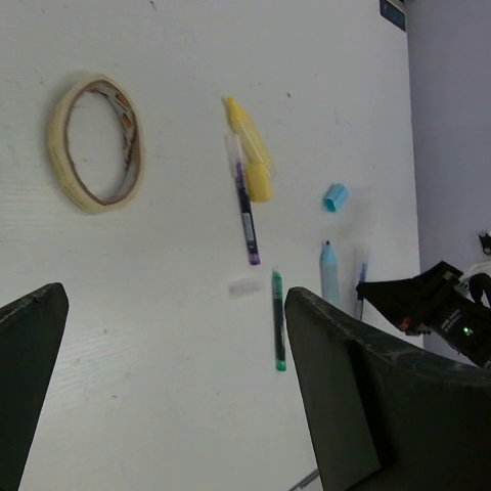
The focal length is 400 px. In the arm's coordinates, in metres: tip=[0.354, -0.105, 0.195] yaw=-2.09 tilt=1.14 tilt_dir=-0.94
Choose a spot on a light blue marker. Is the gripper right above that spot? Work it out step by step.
Light blue marker: at (329, 261)
Going straight down, the gripper lands at: (17, 289)
Gap right in the image ≈ 0.391 m
Gap up in the image ≈ 0.036 m
Image right, in the arm's axes = (cos(yaw), sin(yaw)) = (cos(-2.09), sin(-2.09)) = (-0.496, -0.868)
Image up, in the arm's axes = (-sin(yaw), cos(yaw)) = (0.868, -0.496)
Move = gap right * image right + gap up * image up = 0.391 * (-0.496, -0.868) + 0.036 * (0.868, -0.496) = (-0.163, -0.357) m
Target = tip + move = (0.354, -0.105) + (-0.163, -0.357) = (0.191, -0.462) m
Distance to move = sqrt((-0.163)^2 + (-0.357)^2) = 0.392 m
Lined up (within 0.02 m)? 0.392 >= 0.02, so no
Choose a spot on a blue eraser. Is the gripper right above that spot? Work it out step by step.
Blue eraser: at (336, 196)
Going straight down, the gripper lands at: (17, 289)
Gap right in the image ≈ 0.399 m
Gap up in the image ≈ 0.122 m
Image right, in the arm's axes = (cos(yaw), sin(yaw)) = (cos(-2.09), sin(-2.09)) = (-0.496, -0.868)
Image up, in the arm's axes = (-sin(yaw), cos(yaw)) = (0.868, -0.496)
Move = gap right * image right + gap up * image up = 0.399 * (-0.496, -0.868) + 0.122 * (0.868, -0.496) = (-0.092, -0.407) m
Target = tip + move = (0.354, -0.105) + (-0.092, -0.407) = (0.262, -0.512) m
Distance to move = sqrt((-0.092)^2 + (-0.407)^2) = 0.417 m
Lined up (within 0.02 m)? 0.417 >= 0.02, so no
